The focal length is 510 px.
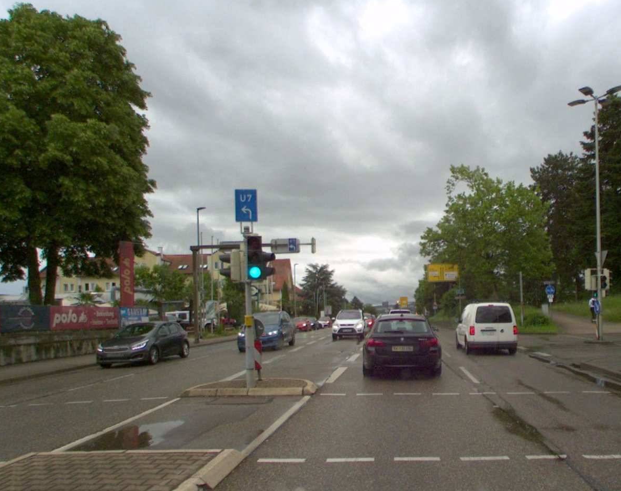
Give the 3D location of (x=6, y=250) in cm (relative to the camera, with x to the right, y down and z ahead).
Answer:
(-1631, 53, 3123)

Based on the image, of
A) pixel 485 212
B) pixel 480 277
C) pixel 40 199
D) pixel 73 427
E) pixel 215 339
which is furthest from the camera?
pixel 480 277

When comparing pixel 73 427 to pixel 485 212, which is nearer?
pixel 73 427

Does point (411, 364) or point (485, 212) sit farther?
point (485, 212)

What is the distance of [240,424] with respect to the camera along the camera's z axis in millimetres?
7004

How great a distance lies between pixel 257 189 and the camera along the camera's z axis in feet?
33.3

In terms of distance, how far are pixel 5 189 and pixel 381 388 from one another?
913 inches

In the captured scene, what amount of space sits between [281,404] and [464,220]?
118 feet

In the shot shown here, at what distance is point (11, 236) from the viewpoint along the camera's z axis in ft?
86.1

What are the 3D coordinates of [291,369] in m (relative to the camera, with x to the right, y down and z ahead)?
(-0.42, 3.26, 13.47)

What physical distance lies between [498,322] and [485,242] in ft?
90.0

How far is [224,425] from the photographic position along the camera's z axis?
6932 mm

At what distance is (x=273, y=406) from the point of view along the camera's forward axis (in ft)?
26.9

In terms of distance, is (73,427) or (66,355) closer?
(73,427)

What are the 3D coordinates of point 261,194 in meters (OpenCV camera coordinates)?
(-0.83, -0.91, 10.19)

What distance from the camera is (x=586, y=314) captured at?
1520 inches

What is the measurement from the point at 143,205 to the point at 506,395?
29.7 metres

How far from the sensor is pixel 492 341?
51.6 feet

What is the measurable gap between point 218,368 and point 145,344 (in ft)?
13.4

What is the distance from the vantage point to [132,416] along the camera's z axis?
7.94m

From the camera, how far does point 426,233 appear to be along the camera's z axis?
43136 millimetres

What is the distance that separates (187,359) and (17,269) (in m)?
17.9

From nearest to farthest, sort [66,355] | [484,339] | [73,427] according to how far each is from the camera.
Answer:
[73,427] → [484,339] → [66,355]
